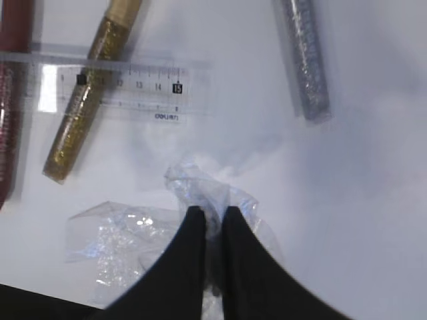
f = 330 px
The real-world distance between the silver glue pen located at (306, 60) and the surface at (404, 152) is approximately 3.2 in.
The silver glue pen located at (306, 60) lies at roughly 6.6 in from the camera.
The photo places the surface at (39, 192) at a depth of 8.3 in.
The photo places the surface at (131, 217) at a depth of 8.2 in.
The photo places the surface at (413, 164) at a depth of 7.5 in.
